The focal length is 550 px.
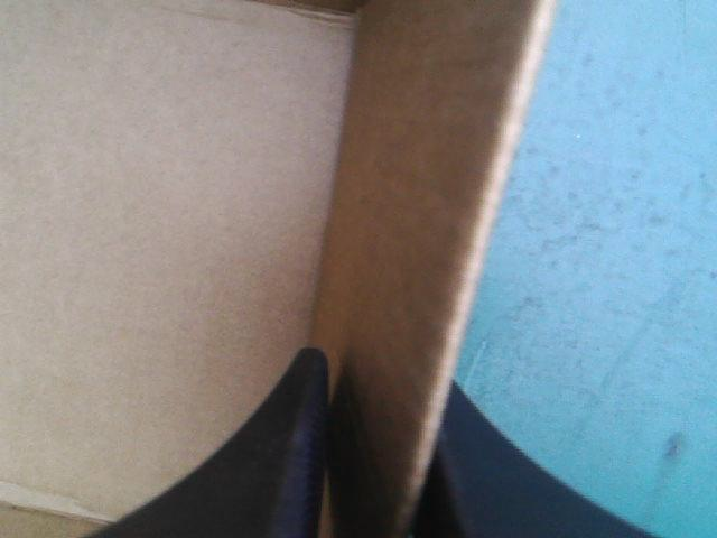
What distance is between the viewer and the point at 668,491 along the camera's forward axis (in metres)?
0.189

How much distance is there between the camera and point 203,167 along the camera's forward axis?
7.18 inches

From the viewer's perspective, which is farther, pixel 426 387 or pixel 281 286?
pixel 281 286

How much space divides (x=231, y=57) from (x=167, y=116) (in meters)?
0.028

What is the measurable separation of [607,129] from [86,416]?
19.5 cm

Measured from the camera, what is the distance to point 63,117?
0.179 m

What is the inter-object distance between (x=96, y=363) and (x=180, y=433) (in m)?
0.036

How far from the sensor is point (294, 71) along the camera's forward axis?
0.589ft

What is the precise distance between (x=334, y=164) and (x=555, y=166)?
7.2 centimetres

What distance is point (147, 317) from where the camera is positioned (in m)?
0.185

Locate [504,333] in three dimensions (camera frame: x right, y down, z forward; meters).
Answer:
(0.049, 0.030, 0.186)

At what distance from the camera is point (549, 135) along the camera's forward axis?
0.181 metres

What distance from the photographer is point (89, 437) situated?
186 millimetres

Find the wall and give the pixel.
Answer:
(415, 224)

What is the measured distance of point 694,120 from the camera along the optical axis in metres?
0.180

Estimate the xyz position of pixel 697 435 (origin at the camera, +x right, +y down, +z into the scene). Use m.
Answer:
(0.114, 0.065, 0.188)

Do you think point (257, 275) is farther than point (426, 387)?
Yes
